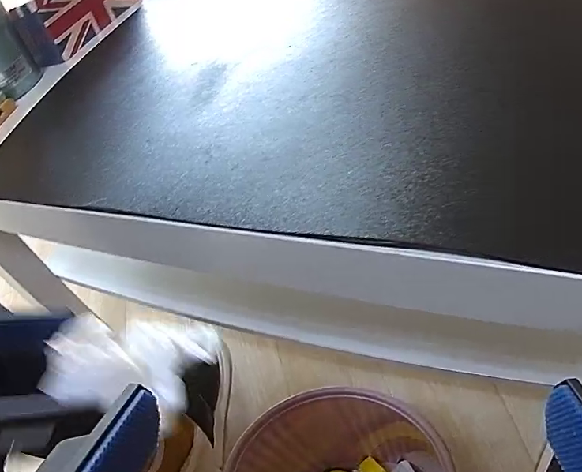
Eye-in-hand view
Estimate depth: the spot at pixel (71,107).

424 millimetres.

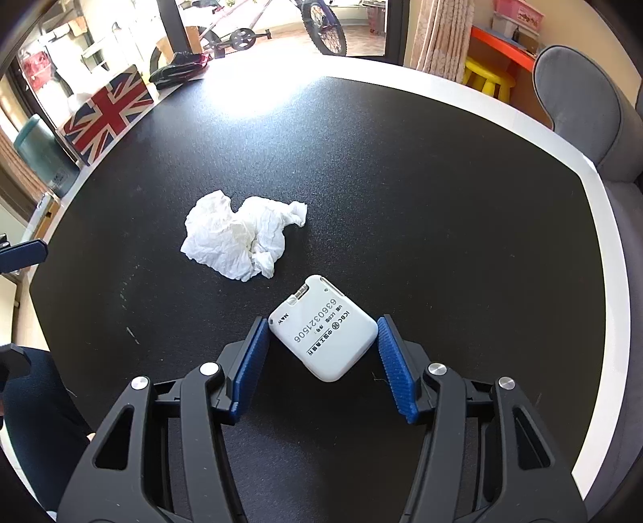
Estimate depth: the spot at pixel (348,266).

141 millimetres.

